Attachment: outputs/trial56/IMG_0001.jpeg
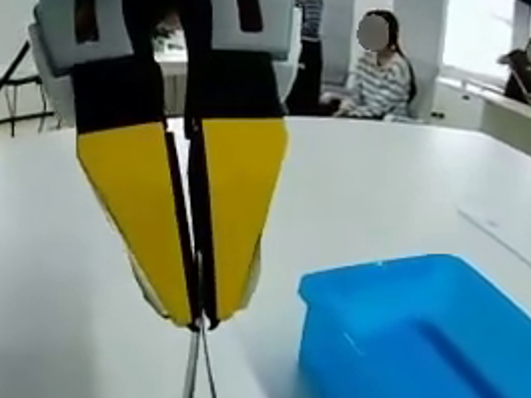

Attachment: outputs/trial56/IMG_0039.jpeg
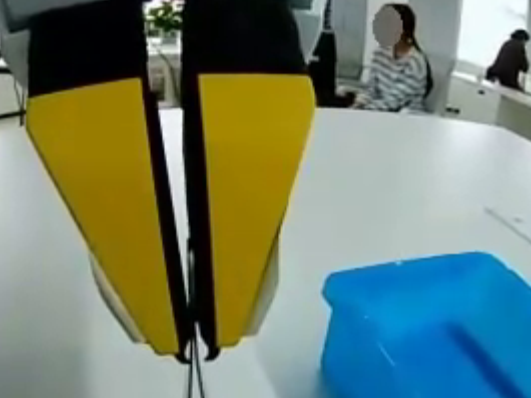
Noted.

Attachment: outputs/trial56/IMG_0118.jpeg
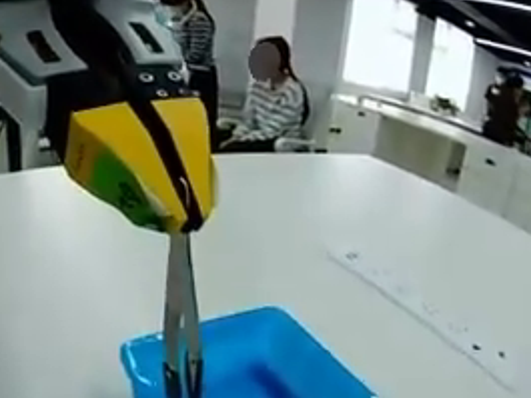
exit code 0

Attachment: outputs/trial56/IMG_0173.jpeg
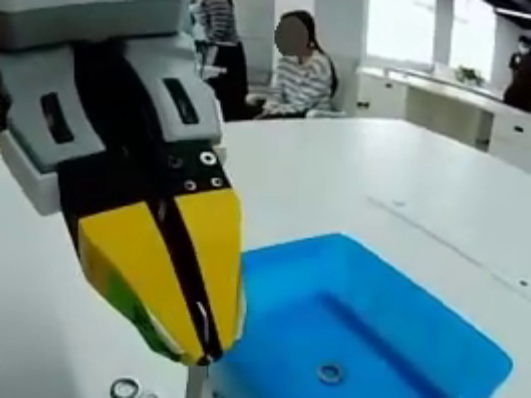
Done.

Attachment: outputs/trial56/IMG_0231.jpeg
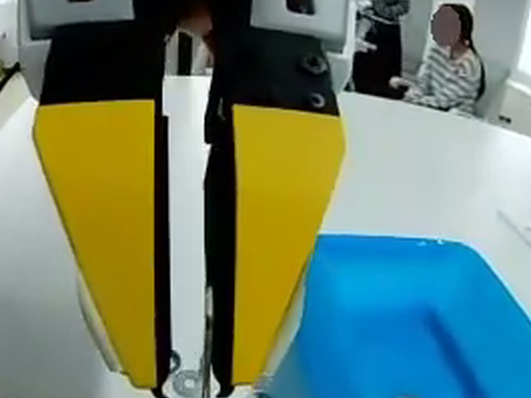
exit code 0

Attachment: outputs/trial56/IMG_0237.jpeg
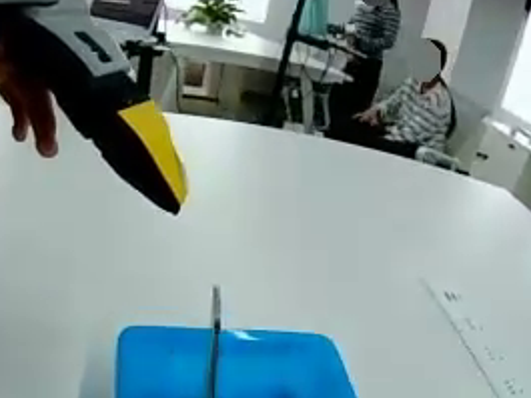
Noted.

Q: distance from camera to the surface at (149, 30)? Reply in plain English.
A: Estimated at 79cm.
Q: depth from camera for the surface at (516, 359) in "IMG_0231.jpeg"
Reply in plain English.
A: That's 19cm.
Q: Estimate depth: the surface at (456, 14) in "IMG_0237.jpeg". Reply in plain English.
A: About 365cm.
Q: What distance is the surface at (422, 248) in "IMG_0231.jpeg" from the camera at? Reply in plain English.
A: Looks like 24cm.
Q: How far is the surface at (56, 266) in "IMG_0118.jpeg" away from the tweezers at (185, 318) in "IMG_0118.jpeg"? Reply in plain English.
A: Somewhere around 32cm.
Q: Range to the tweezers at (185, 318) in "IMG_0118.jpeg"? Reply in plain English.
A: About 14cm.
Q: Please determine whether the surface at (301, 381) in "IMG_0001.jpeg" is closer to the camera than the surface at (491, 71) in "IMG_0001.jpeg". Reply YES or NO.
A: YES.
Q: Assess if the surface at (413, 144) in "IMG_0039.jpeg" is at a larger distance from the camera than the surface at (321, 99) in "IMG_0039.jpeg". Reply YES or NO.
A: NO.
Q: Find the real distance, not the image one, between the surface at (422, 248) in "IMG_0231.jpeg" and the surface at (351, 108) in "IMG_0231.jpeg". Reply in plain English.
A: Somewhere around 51cm.
